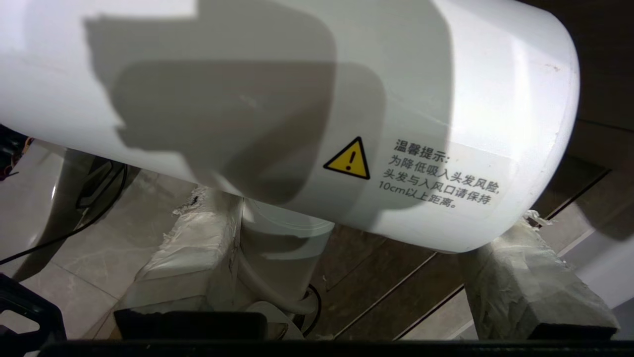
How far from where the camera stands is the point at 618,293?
1.067ft

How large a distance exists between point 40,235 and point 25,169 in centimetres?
13.4

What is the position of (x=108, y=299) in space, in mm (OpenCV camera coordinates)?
(-645, 373, 973)

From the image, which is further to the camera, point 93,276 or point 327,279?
point 93,276

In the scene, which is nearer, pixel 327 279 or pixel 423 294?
pixel 423 294

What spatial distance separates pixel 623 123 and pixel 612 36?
0.284 ft

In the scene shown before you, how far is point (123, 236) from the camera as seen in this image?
0.902m

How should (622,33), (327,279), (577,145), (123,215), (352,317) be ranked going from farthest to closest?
(123,215) > (327,279) > (352,317) > (577,145) > (622,33)

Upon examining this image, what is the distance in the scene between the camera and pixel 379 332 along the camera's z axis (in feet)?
1.189

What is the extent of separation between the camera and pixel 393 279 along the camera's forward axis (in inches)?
15.74

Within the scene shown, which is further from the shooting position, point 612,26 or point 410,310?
point 410,310

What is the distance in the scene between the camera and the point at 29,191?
0.582 meters

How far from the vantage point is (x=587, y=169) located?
304 millimetres

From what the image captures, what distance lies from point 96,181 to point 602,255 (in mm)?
795

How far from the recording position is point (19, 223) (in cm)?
60.0

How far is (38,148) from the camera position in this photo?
0.557 meters

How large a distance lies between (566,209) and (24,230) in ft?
2.840

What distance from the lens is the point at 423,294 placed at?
352mm

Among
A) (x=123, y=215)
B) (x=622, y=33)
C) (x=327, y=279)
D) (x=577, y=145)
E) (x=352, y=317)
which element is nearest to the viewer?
(x=622, y=33)

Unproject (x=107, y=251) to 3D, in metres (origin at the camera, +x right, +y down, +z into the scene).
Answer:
(-0.610, 0.210, 0.916)

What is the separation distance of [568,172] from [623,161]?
4.8cm

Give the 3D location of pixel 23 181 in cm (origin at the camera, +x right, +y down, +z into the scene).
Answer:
(-53.7, 0.4, 57.4)

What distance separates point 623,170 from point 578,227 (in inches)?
2.57
